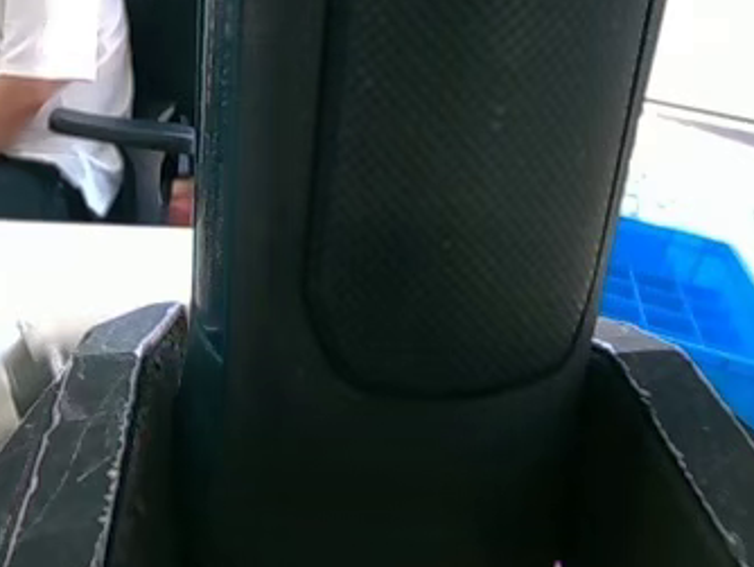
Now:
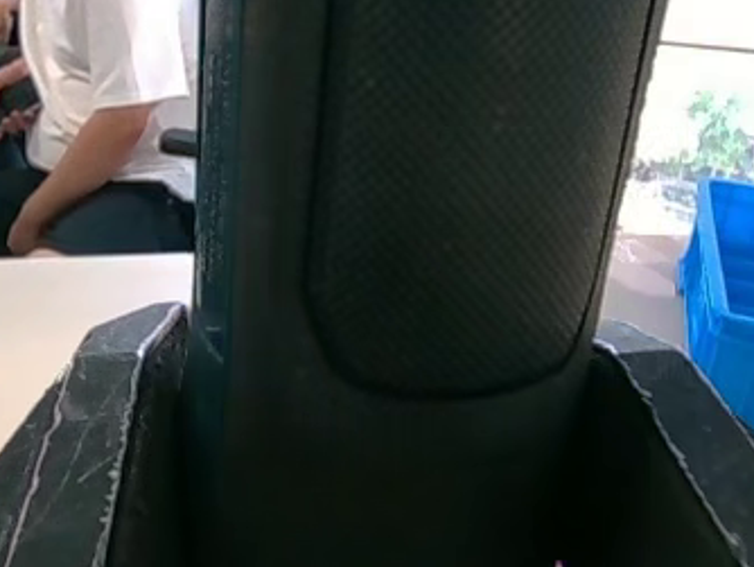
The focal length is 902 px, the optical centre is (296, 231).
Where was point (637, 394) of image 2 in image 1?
on the gripper
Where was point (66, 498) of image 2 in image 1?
on the gripper
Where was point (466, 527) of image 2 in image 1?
on the gripper
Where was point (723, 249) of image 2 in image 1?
hidden
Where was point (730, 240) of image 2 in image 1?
hidden
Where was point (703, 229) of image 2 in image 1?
hidden
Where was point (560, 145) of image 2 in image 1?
on the gripper
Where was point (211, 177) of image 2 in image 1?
on the gripper
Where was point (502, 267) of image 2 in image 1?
on the gripper
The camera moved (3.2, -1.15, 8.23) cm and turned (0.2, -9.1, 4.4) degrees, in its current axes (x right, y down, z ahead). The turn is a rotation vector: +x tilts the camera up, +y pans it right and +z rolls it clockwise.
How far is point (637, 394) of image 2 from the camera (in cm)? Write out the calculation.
Match in image 1: it moves with the camera, so can't triangulate
Estimated depth ≈ 7.1 cm
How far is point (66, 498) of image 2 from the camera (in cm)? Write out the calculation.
Match in image 1: it moves with the camera, so can't triangulate
Estimated depth ≈ 6.1 cm
